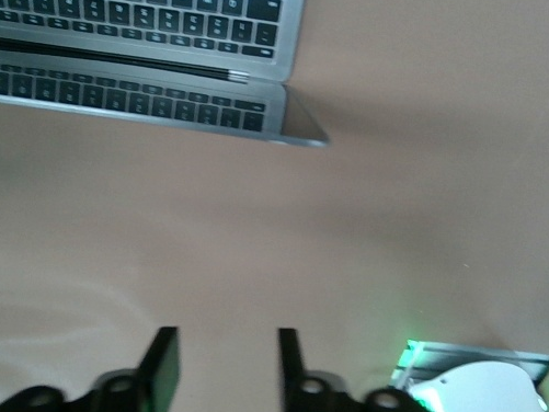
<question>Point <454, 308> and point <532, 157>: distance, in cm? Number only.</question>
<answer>19.5</answer>
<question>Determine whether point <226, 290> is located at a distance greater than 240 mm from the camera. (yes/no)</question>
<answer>Yes.</answer>
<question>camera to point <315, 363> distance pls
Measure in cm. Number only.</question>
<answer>54.2</answer>
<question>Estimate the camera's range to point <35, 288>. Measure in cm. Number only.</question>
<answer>46.2</answer>
